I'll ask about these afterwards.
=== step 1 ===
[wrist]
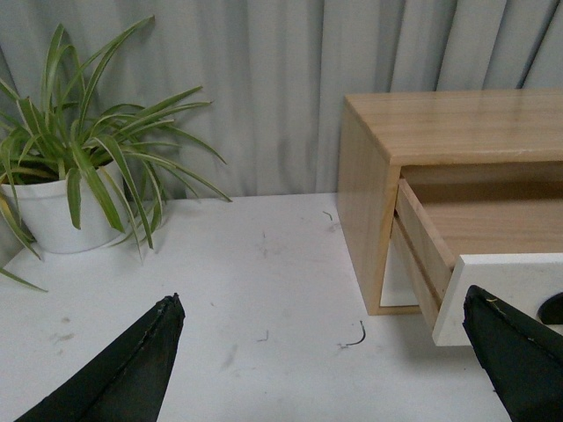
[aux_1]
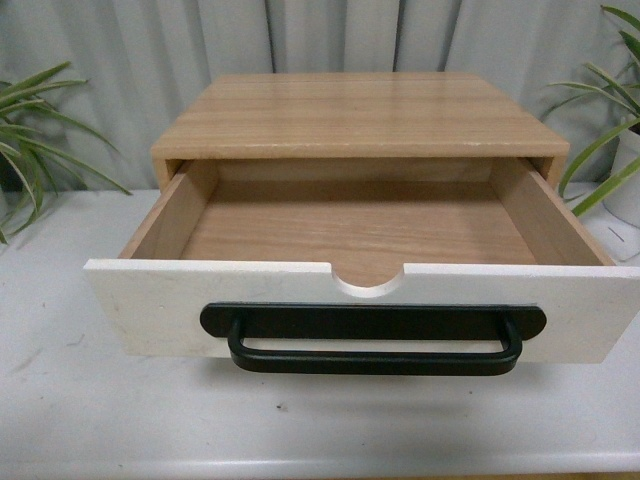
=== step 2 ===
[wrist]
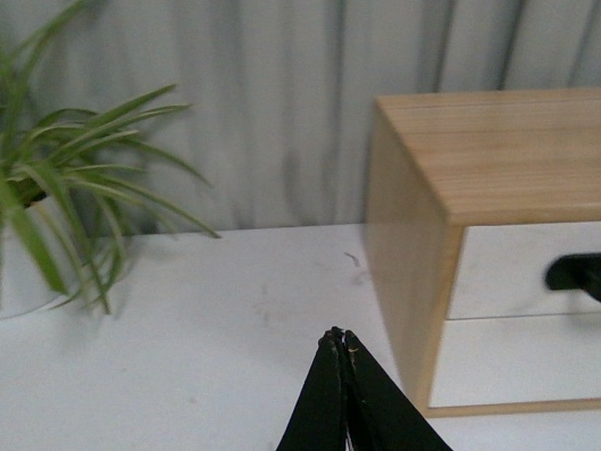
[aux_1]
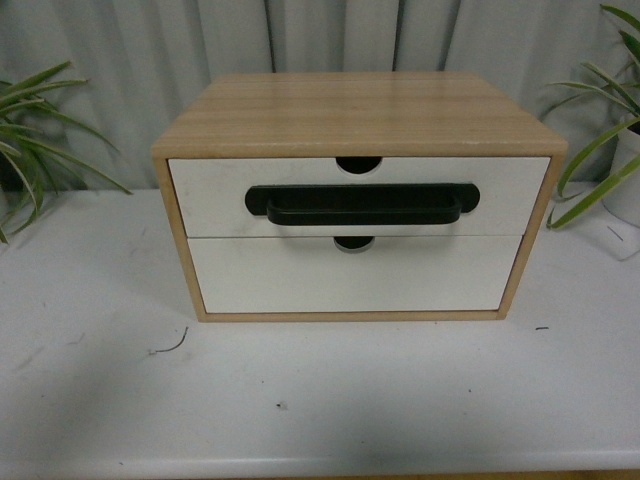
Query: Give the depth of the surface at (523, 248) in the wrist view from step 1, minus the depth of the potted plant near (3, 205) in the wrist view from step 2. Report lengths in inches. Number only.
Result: -3.4
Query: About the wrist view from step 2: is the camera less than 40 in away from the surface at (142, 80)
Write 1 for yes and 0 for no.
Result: 1
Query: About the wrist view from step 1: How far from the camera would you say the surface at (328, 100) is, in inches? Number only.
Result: 23.3
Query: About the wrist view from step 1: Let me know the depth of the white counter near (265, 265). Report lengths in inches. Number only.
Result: 20.4
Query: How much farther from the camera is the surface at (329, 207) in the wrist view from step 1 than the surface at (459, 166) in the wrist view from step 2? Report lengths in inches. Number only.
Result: 12.7
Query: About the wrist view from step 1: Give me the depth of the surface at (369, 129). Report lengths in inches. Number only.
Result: 15.4
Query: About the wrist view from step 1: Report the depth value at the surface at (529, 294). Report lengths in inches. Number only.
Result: 8.7
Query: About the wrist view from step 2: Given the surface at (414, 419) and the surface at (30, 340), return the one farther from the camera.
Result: surface at (30, 340)
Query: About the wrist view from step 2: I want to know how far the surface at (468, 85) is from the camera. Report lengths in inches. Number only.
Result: 21.7
